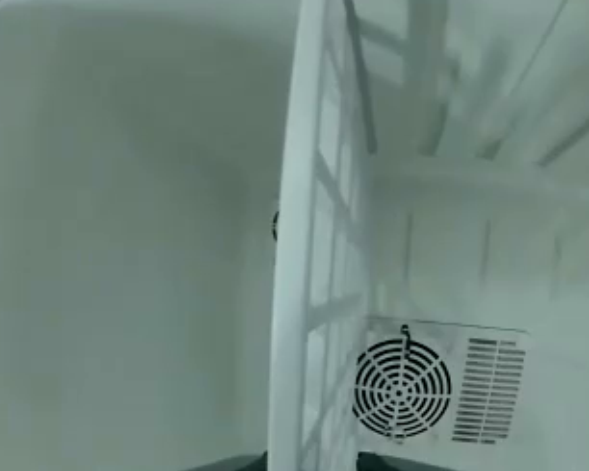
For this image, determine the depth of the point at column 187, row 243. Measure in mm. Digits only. 194
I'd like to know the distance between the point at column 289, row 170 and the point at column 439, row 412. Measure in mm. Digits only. 203
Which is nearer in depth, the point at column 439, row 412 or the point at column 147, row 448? point at column 147, row 448
